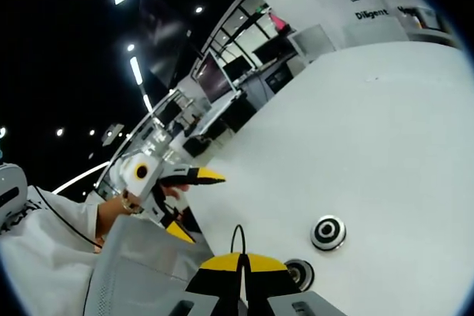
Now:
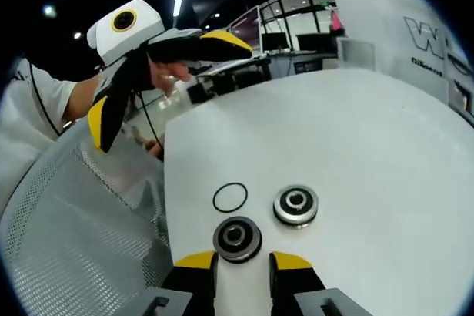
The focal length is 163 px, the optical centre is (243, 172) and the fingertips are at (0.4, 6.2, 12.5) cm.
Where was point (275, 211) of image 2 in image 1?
[314, 244]
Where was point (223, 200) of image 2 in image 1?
[269, 250]
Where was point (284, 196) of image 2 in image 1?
[316, 231]
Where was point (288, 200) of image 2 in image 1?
[320, 233]
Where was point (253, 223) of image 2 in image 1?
[301, 260]
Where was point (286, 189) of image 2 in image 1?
[316, 224]
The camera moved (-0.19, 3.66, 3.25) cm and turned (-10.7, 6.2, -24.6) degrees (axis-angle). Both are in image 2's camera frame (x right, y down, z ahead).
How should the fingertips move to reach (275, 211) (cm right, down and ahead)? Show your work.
Match in image 1: (314, 244)
Lens distortion: too large to triangulate
Depth by eye ~ 14.8 cm
Right of the camera ~ 3.0 cm
Down from the camera ~ 3.7 cm
Offset = (right, down, depth) - fingertips = (3.0, 3.7, 14.8) - (0.4, 6.2, 12.5) = (2.6, -2.5, 2.3) cm
Between the fingers? no
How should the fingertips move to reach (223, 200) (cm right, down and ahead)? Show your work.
Match in image 1: (269, 250)
Lens distortion: too large to triangulate
Depth by eye ~ 19.0 cm
Right of the camera ~ -2.4 cm
Down from the camera ~ 3.4 cm
Offset = (right, down, depth) - fingertips = (-2.4, 3.4, 19.0) - (0.4, 6.2, 12.5) = (-2.8, -2.8, 6.5) cm
Between the fingers? no
